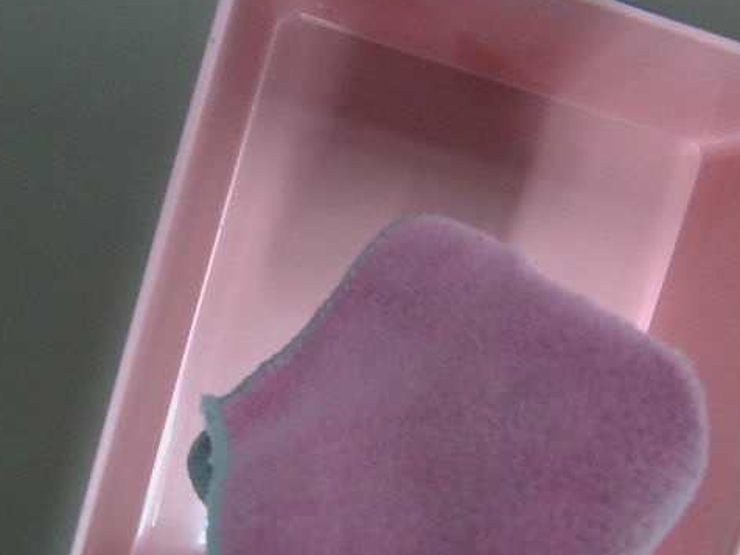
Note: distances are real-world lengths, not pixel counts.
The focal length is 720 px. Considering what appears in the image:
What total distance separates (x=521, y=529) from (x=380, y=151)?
0.821 feet

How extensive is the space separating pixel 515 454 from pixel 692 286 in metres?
0.26

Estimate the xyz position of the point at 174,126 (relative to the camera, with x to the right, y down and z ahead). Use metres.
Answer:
(-0.092, -0.071, 0.338)

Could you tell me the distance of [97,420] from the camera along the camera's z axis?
0.34 meters

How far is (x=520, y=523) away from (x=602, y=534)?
0.01 m

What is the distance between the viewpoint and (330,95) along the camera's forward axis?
1.121 feet

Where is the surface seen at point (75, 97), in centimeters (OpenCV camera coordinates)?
(-13.7, -8.4, 33.3)

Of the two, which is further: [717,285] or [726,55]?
[717,285]

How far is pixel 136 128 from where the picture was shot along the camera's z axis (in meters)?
0.34

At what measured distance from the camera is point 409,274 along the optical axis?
150mm

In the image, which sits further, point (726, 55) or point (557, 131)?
point (557, 131)

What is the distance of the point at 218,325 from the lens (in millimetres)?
344

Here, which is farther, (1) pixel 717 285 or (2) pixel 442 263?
(1) pixel 717 285

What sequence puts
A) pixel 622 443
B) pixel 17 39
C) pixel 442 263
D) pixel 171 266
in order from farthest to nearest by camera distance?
1. pixel 17 39
2. pixel 171 266
3. pixel 442 263
4. pixel 622 443

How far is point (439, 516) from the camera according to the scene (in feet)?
0.40

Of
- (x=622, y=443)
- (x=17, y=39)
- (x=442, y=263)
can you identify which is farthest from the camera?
(x=17, y=39)

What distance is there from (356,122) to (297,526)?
0.25 metres

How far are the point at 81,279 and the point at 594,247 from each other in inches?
9.85

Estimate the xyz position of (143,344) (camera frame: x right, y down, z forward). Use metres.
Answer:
(-0.079, 0.023, 0.248)

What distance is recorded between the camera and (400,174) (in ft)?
1.14

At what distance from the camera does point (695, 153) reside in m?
0.36

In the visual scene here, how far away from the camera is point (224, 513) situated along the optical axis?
131 millimetres

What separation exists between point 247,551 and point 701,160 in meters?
0.32
